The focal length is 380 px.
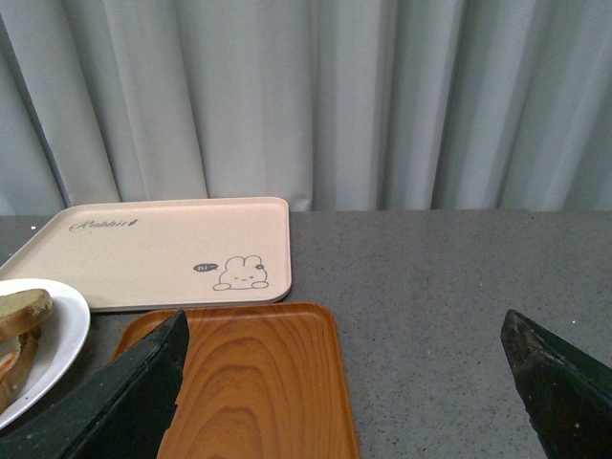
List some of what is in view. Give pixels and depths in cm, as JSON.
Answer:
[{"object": "pale curtain", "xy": [306, 96], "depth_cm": 56.6}]

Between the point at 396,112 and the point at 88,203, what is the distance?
1.763ft

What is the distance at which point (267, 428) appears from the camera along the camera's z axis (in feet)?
1.029

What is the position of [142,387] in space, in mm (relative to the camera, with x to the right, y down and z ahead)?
(-33, 31, 76)

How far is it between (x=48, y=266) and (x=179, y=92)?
306 mm

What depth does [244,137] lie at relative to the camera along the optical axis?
0.601 m

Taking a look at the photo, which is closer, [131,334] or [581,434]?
[581,434]

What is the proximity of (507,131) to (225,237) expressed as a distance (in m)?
0.477

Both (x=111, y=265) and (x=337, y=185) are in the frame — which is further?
(x=337, y=185)

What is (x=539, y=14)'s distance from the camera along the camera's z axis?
52.3cm

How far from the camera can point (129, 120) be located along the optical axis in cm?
56.1

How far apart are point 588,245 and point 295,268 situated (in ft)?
1.418

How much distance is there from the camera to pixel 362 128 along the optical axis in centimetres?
59.5

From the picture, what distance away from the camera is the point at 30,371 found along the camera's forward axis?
36.3 centimetres

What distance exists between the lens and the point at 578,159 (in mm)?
613

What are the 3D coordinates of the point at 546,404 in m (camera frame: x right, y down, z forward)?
(0.053, 0.038, 0.083)

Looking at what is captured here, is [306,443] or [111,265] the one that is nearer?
[306,443]

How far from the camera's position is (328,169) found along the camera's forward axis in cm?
64.4
